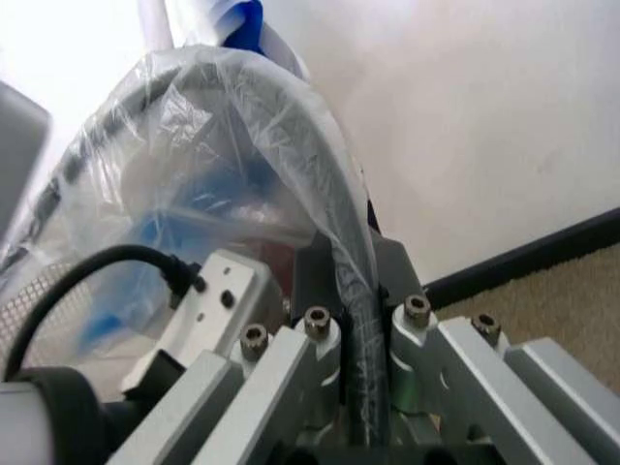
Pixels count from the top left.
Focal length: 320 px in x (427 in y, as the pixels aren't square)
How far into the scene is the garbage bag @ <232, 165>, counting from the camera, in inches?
about 5.8 inches
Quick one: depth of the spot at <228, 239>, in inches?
about 6.4 inches
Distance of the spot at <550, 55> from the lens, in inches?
about 13.6 inches
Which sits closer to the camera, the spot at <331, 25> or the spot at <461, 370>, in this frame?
the spot at <461, 370>
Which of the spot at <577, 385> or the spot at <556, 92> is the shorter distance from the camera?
the spot at <577, 385>
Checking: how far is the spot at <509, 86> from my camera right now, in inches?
about 14.3 inches
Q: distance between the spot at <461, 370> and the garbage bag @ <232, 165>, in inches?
about 4.5 inches
